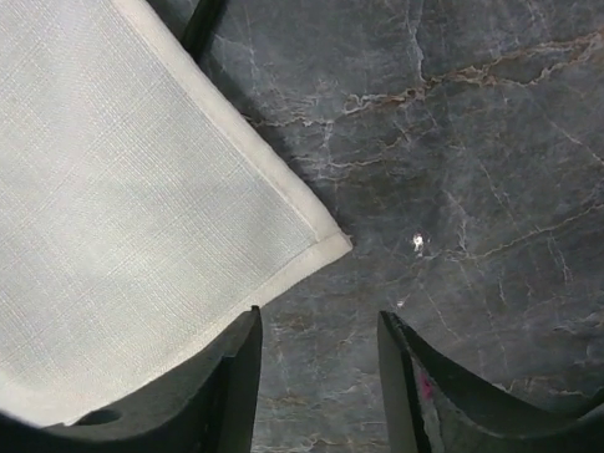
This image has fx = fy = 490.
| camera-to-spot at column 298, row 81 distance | 16.4 centimeters |
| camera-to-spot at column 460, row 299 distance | 18.7 centimeters |
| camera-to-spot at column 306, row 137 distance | 17.1 centimeters |
